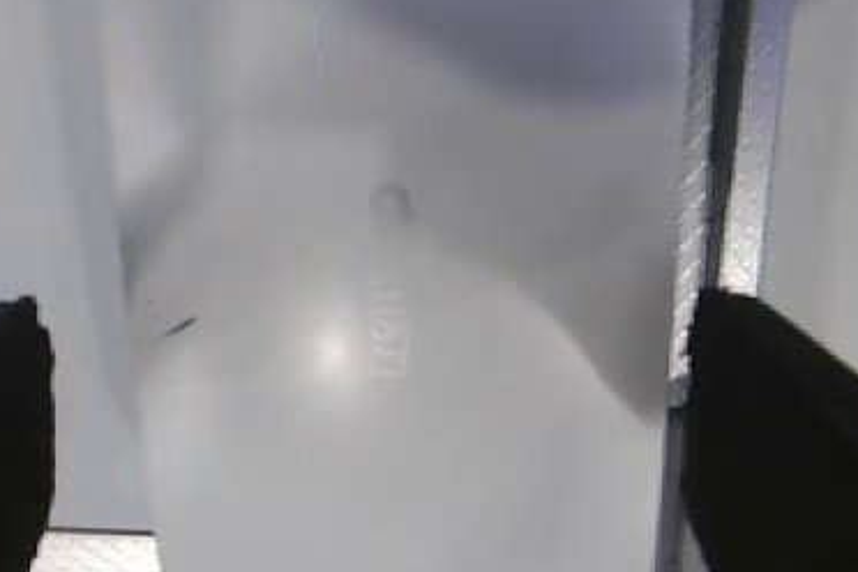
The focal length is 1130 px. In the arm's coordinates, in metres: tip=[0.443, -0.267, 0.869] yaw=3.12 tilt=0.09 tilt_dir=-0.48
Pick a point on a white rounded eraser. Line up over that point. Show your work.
White rounded eraser: pixel (393, 148)
Going straight down, the gripper lands at: (367, 329)
Offset right in the image ≈ 0.003 m
Offset up in the image ≈ 0.022 m
Image right, in the arm's axes = (cos(yaw), sin(yaw)) = (cos(3.12), sin(3.12)) = (-1.000, 0.022)
Image up, in the arm's axes = (-sin(yaw), cos(yaw)) = (-0.022, -1.000)
Move = offset right × image right + offset up × image up = 0.003 × (-1.000, 0.022) + 0.022 × (-0.022, -1.000) = (-0.003, -0.022) m
Target = tip + move = (0.443, -0.267) + (-0.003, -0.022) = (0.440, -0.289) m
Distance to move = √((-0.003)² + (-0.022)²) = 0.022 m
Lined up before the move (within 0.02 m)? 0.022 ≥ 0.02, so no
